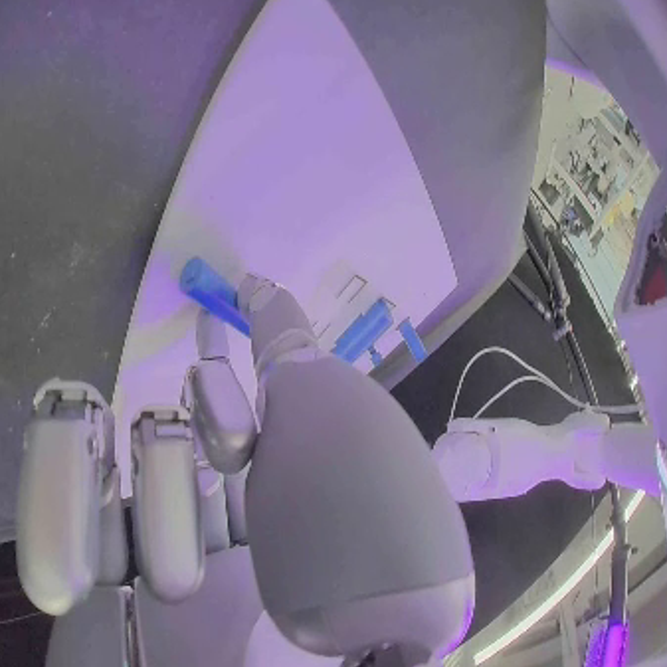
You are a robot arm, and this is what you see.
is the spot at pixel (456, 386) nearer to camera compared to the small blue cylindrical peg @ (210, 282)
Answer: No
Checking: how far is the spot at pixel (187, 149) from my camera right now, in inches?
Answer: 3.0 in
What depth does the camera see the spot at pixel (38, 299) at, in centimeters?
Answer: 6.2 cm
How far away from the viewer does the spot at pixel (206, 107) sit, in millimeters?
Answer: 72 mm
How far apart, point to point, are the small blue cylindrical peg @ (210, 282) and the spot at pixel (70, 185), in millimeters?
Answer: 64 mm
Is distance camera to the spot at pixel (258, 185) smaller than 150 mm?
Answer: Yes
